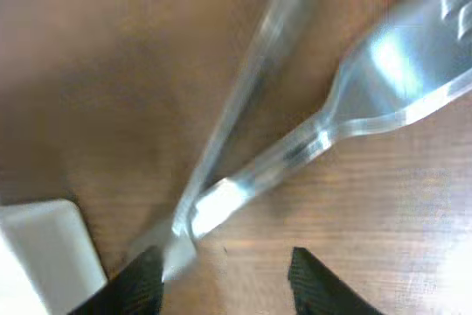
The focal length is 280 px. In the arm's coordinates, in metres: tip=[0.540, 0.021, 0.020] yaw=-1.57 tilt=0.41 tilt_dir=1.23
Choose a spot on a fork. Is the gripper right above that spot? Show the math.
Fork: pixel (432, 52)
Going straight down, the gripper lands at: (248, 223)
Offset right in the picture ≈ 0.053 m
Offset up in the picture ≈ 0.066 m
Picture right, in the arm's axes = (cos(yaw), sin(yaw)) = (cos(-1.57), sin(-1.57)) = (0.001, -1.000)
Picture up, in the arm's axes = (-sin(yaw), cos(yaw)) = (1.000, 0.001)
Move = offset right × picture right + offset up × picture up = 0.053 × (0.001, -1.000) + 0.066 × (1.000, 0.001) = (0.066, -0.053) m
New position = tip + move = (0.540, 0.021) + (0.066, -0.053) = (0.606, -0.032) m
Distance to move = √(0.066² + (-0.053)²) = 0.085 m
Lined up (within 0.02 m)? 0.085 ≥ 0.02, so no
